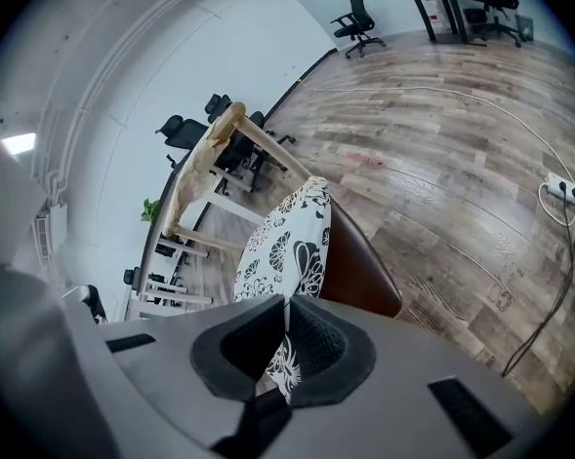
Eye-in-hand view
(1) Please tell me whether the spot at pixel column 251, row 106 or the spot at pixel column 227, row 133 is farther from the camera.
A. the spot at pixel column 227, row 133
B. the spot at pixel column 251, row 106
Solution: B
(2) Give me the range from the camera to the spot at pixel column 327, row 138.
A. 1.0 meters
B. 2.2 meters
Solution: A
(3) depth from camera for the spot at pixel column 253, row 93
A. 0.8 meters
B. 1.3 meters
C. 3.2 meters
D. 2.0 meters
Solution: D
(4) What's the camera-distance offset of the spot at pixel column 155, row 276 beyond the spot at pixel column 247, row 96?
A. 0.7 meters
B. 1.3 meters
C. 2.5 meters
D. 0.3 meters
Solution: A
